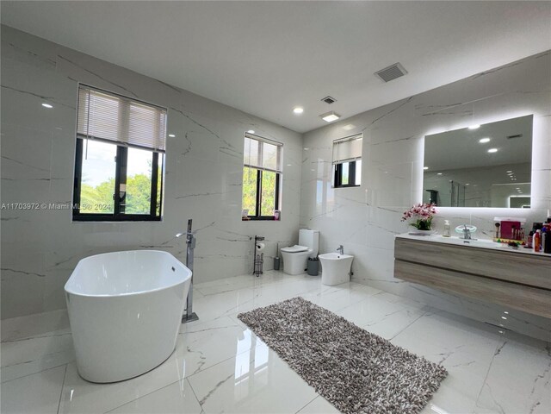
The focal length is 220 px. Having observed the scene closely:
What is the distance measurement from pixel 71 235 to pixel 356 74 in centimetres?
350

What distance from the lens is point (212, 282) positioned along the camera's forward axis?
10.6 feet

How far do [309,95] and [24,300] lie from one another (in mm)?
3778

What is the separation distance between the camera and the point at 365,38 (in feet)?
6.47

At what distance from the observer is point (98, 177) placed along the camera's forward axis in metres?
2.50

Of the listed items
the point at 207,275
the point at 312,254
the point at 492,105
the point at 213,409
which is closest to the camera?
the point at 213,409

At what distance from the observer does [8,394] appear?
130 centimetres

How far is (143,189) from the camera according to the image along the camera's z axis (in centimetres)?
279

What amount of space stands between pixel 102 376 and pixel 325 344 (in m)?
1.57

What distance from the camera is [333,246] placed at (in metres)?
3.83

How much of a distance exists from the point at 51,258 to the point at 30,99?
153 cm

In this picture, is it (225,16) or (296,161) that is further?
(296,161)

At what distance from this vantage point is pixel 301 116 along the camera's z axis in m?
3.65

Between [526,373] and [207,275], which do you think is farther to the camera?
[207,275]

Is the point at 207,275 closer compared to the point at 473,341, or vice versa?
the point at 473,341

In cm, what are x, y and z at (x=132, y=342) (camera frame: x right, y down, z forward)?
(-93, 88, 145)

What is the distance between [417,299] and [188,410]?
2.74 m

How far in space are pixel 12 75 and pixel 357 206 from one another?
414 cm

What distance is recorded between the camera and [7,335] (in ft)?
5.99

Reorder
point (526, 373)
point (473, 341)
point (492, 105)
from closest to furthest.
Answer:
point (526, 373), point (473, 341), point (492, 105)

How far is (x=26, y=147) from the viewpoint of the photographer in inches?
82.3

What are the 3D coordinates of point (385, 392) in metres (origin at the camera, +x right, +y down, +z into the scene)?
(0.68, 1.14, 1.38)

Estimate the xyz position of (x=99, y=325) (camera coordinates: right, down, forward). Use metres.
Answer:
(-1.08, 0.72, 1.36)
